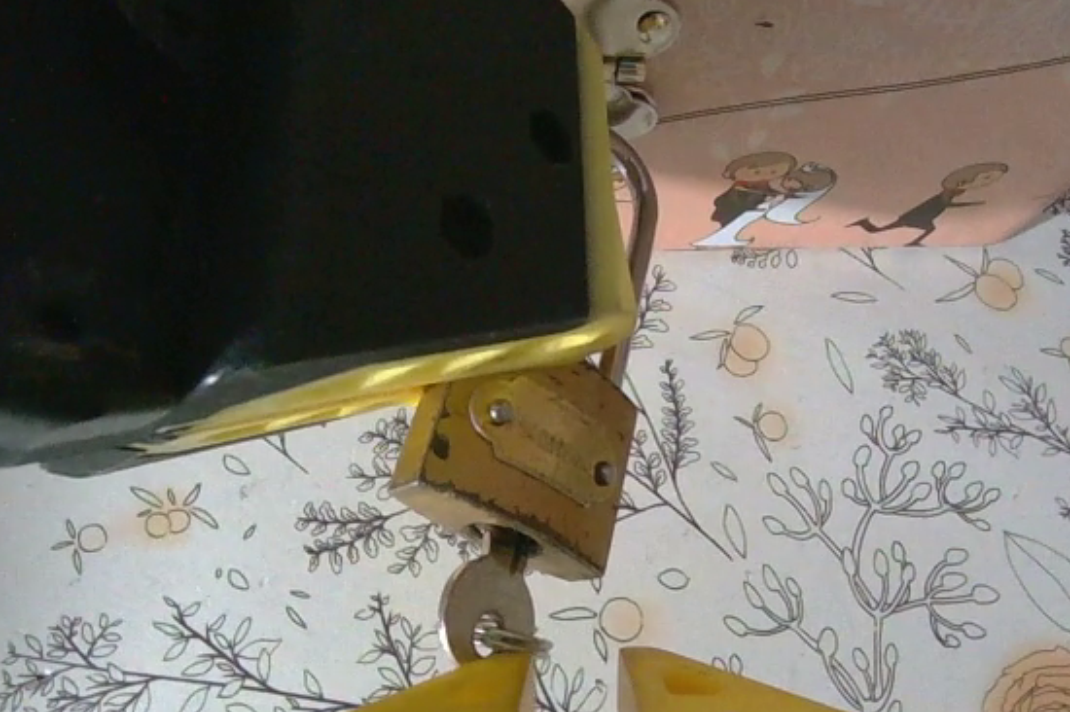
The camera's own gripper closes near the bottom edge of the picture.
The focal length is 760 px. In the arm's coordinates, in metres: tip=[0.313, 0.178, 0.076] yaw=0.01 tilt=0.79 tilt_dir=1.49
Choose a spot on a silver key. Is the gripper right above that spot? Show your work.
Silver key: pixel (489, 613)
Going straight down, the gripper lands at: (546, 682)
Gap right in the image ≈ -0.011 m
Gap up in the image ≈ 0.008 m
Image right, in the arm's axes = (cos(yaw), sin(yaw)) = (cos(0.01), sin(0.01)) = (1.000, 0.010)
Image up, in the arm's axes = (-sin(yaw), cos(yaw)) = (-0.010, 1.000)
Move = gap right · image right + gap up · image up = -0.011 · (1.000, 0.010) + 0.008 · (-0.010, 1.000) = (-0.011, 0.008) m
Goal = tip + move = (0.313, 0.178) + (-0.011, 0.008) = (0.302, 0.186) m
Length of the move = √((-0.011)² + 0.008²) = 0.014 m
Lined up (within 0.02 m)? 0.014 < 0.02, so yes
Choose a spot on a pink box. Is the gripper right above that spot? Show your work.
Pink box: pixel (855, 71)
Going straight down, the gripper lands at: (546, 682)
Gap right in the image ≈ 0.049 m
Gap up in the image ≈ 0.096 m
Image right, in the arm's axes = (cos(yaw), sin(yaw)) = (cos(0.01), sin(0.01)) = (1.000, 0.010)
Image up, in the arm's axes = (-sin(yaw), cos(yaw)) = (-0.010, 1.000)
Move = gap right · image right + gap up · image up = 0.049 · (1.000, 0.010) + 0.096 · (-0.010, 1.000) = (0.048, 0.096) m
Goal = tip + move = (0.313, 0.178) + (0.048, 0.096) = (0.361, 0.274) m
Length of the move = √(0.048² + 0.096²) = 0.107 m
Lined up (within 0.02 m)? 0.107 ≥ 0.02, so no
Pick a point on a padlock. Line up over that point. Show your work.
Padlock: pixel (522, 467)
Going straight down, the gripper lands at: (546, 682)
Gap right in the image ≈ -0.007 m
Gap up in the image ≈ 0.025 m
Image right, in the arm's axes = (cos(yaw), sin(yaw)) = (cos(0.01), sin(0.01)) = (1.000, 0.010)
Image up, in the arm's axes = (-sin(yaw), cos(yaw)) = (-0.010, 1.000)
Move = gap right · image right + gap up · image up = -0.007 · (1.000, 0.010) + 0.025 · (-0.010, 1.000) = (-0.007, 0.025) m
Goal = tip + move = (0.313, 0.178) + (-0.007, 0.025) = (0.306, 0.203) m
Length of the move = √((-0.007)² + 0.025²) = 0.026 m
Lined up already (within 0.02 m)? 0.026 ≥ 0.02, so no
